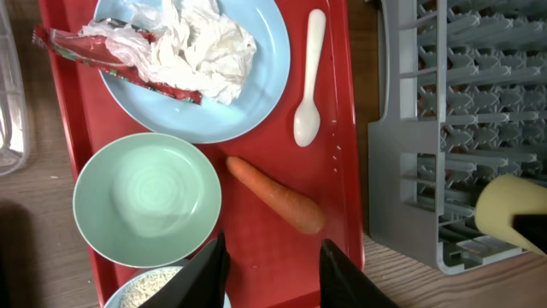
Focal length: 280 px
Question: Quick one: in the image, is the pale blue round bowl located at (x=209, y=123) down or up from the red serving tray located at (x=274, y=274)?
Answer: Up

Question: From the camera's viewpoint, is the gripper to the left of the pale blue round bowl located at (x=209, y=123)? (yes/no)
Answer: No

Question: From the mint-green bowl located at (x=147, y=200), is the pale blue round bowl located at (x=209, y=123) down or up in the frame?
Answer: Up

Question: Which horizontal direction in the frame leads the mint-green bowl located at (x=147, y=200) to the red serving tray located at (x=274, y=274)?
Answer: Right

